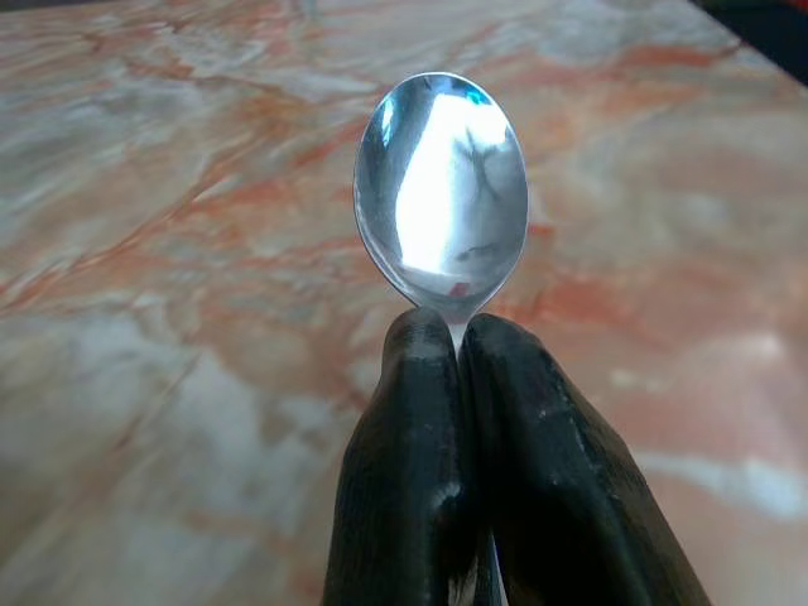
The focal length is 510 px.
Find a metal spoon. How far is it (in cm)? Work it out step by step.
Pixel: (438, 191)
Opposite edges: (370, 119), (514, 263)
Size in pixels = √((514 − 370)² + (263 − 119)²) = 204 px
Physical size ≈ 4.8 cm
Depth = focal length × physical size ÷ size in pixels = 510 × 4.8 ÷ 204 = 12.0 cm
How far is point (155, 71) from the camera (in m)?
0.43
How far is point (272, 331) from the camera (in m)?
0.19
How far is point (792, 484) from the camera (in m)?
0.13
